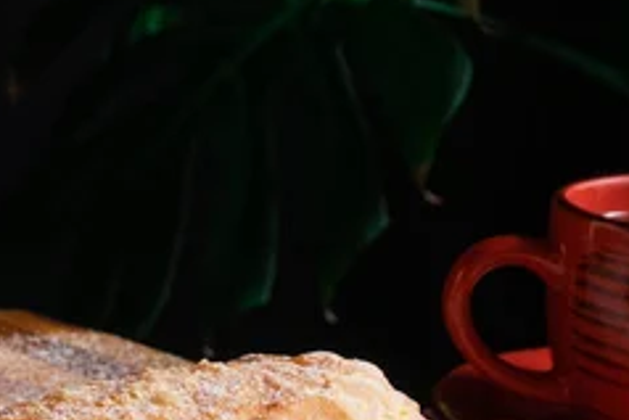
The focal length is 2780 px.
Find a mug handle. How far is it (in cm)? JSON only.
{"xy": [466, 323], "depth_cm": 77.4}
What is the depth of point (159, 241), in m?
0.999
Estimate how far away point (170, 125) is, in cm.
99.8
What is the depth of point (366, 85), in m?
0.969
